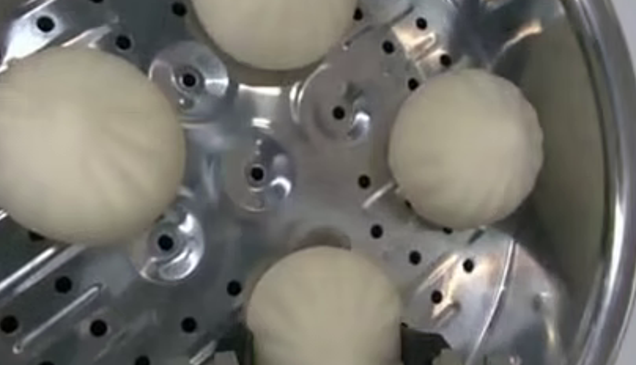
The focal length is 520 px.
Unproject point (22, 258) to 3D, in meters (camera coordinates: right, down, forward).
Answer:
(-0.117, 0.030, 0.202)

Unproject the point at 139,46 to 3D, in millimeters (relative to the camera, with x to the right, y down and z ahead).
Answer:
(-78, -59, 230)

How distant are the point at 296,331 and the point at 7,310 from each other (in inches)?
4.50

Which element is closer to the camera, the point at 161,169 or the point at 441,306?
the point at 161,169

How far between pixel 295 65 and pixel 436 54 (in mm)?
79

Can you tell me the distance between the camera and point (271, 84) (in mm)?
245

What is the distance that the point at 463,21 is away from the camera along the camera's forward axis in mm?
271

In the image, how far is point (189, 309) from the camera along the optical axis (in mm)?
221

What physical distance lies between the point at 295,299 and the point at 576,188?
0.435ft

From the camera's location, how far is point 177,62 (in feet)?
0.765

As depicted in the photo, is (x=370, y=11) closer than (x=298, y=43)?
No

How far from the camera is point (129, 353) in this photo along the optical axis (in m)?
0.208

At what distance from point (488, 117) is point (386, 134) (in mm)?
54

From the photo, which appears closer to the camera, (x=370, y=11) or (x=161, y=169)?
(x=161, y=169)

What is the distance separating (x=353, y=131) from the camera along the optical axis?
253 millimetres

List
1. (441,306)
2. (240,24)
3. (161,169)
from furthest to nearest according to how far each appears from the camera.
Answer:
(441,306), (240,24), (161,169)

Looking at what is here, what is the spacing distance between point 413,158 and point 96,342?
15.3 centimetres

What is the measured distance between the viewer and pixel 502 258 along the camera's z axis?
262 millimetres

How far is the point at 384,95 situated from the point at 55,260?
166 mm

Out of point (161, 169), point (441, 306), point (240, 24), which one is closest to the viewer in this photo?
point (161, 169)

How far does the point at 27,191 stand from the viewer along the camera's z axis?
0.569 ft

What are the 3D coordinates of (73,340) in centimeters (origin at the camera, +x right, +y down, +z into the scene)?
(-9.8, 6.3, 20.3)

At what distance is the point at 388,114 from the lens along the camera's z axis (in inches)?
10.20
